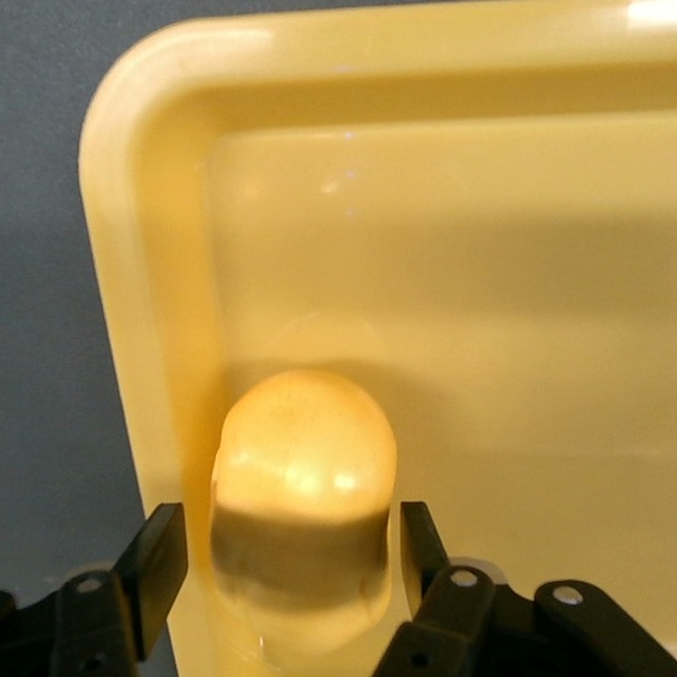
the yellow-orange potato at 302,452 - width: 4.8 cm
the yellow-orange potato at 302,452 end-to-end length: 7.1 cm
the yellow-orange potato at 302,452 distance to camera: 13.8 cm
